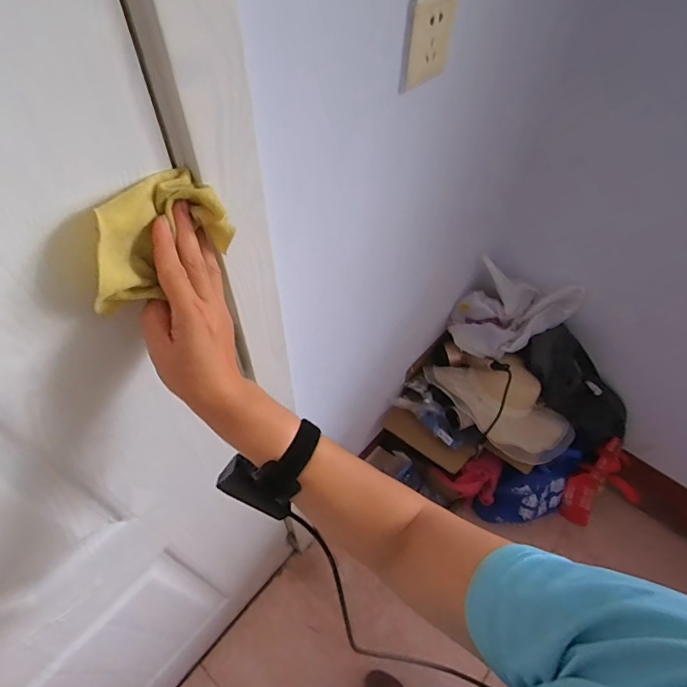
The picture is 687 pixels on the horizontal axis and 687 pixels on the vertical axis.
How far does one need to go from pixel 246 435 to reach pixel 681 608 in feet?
0.941

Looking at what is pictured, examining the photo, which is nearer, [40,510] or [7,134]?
[7,134]

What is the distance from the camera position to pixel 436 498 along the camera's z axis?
1.324 metres

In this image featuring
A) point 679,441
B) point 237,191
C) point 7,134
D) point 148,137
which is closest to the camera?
point 7,134

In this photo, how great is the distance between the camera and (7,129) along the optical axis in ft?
0.819

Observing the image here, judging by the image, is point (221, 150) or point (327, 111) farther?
point (327, 111)

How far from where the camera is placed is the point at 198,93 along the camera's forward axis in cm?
30.4

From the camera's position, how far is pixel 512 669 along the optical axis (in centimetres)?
24.6

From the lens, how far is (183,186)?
13.30 inches

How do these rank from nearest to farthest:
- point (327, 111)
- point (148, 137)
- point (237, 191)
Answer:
point (148, 137)
point (237, 191)
point (327, 111)

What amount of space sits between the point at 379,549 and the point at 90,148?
0.364m

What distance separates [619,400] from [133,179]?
52.66 inches

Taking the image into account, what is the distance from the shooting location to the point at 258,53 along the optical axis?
970 millimetres

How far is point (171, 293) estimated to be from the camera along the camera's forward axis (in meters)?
0.332

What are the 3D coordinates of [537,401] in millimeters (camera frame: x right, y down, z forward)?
(529, 159, 1198)

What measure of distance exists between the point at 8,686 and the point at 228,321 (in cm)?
59.7

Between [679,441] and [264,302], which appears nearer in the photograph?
[264,302]

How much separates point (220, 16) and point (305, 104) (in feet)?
2.696

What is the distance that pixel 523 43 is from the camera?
826 mm

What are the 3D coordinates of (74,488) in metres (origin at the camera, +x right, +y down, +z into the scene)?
(-0.282, 0.152, 0.460)

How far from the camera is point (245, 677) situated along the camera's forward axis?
113.8cm

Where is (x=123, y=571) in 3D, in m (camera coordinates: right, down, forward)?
(-0.315, 0.326, 0.627)

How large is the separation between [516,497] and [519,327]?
18.86 inches
